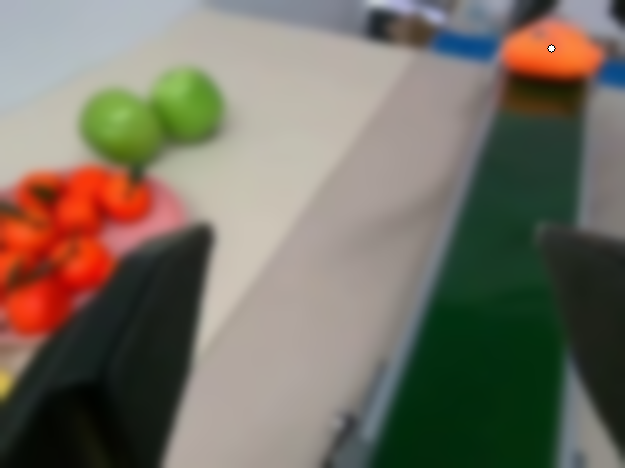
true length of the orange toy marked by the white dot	11.0 cm
